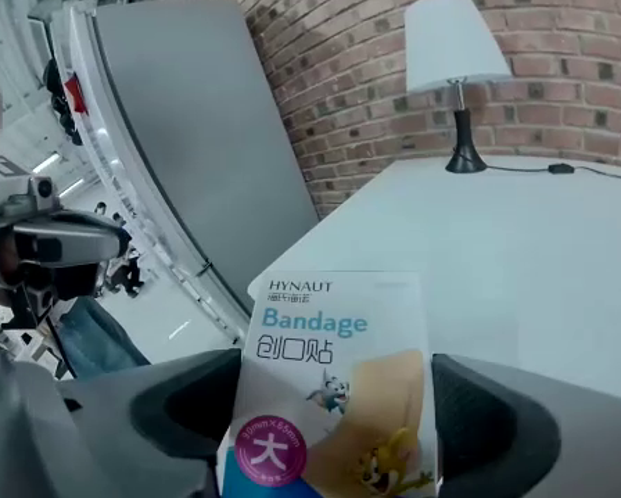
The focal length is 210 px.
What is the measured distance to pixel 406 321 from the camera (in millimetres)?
80

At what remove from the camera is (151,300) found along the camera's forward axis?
2205mm

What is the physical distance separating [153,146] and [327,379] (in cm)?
64.0

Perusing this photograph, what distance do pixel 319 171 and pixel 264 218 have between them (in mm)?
325

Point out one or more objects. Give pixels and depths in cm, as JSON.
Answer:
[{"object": "small bandage packet", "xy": [333, 407], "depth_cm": 6.8}]

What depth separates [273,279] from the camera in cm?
10.2

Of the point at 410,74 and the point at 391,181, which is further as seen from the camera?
the point at 391,181

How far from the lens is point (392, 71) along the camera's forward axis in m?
0.46

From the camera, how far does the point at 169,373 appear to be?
2.17 inches

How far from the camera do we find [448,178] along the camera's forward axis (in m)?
0.39

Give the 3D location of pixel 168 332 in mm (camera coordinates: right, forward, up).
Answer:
(-1273, 1617, -722)

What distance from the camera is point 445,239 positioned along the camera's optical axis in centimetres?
24.0

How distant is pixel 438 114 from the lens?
453 millimetres

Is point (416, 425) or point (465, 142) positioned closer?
point (416, 425)

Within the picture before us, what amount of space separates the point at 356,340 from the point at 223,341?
1509 mm

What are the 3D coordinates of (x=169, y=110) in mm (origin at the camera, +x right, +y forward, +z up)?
(-386, 455, 370)

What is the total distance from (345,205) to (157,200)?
1.558 ft

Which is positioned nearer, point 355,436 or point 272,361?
point 355,436
